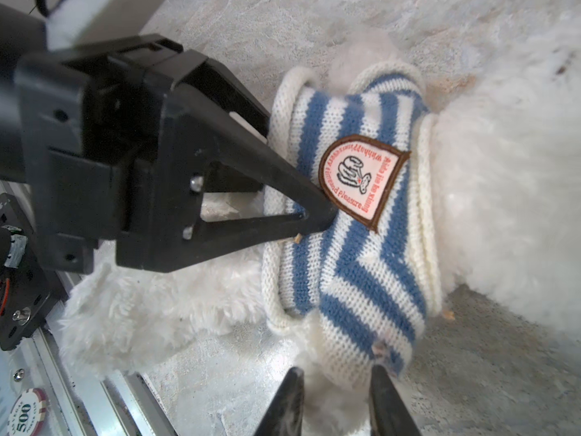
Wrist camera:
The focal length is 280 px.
**I'm curious how wide the badge at pixel <359, 163> is. Use a full sentence.**
In reality, the badge at pixel <359, 163> is 3.5 centimetres wide.

**Determine whether the blue-and-white striped knitted sweater or the fluffy white plush teddy bear is closer to the camera. Use a full sentence.**
Of the two, the blue-and-white striped knitted sweater and the fluffy white plush teddy bear, the one nearest the camera is the fluffy white plush teddy bear.

**What's the distance to the badge at pixel <359, 163> from the camera position? Use a full sentence.**
The badge at pixel <359, 163> appears at a camera distance of 11.8 centimetres.

